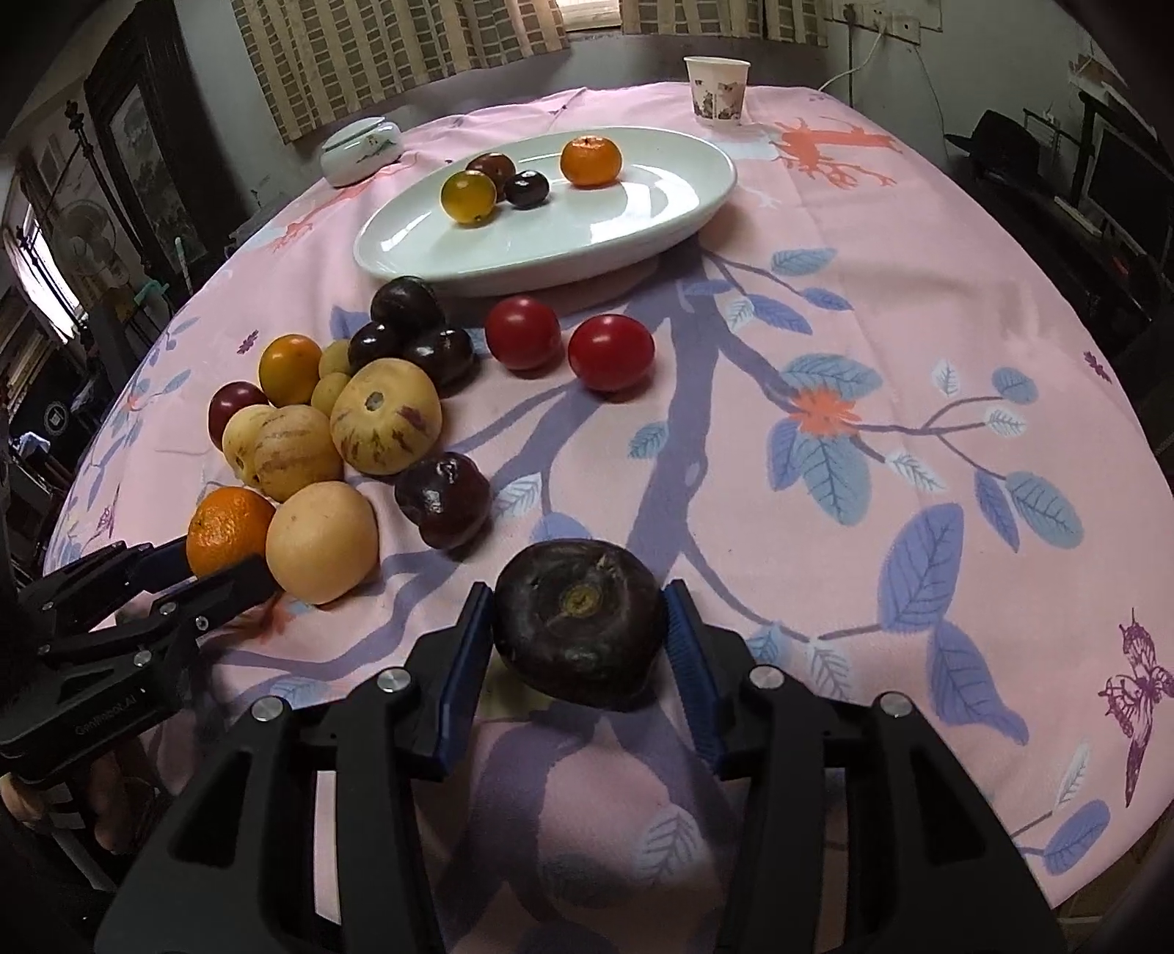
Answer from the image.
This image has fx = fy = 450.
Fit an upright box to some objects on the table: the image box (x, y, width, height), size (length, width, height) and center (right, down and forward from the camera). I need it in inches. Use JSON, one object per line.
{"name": "red tomato", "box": [568, 314, 87, 79], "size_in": [1.2, 0.9, 1.0], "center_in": [0.4, -1.7, 6.5]}

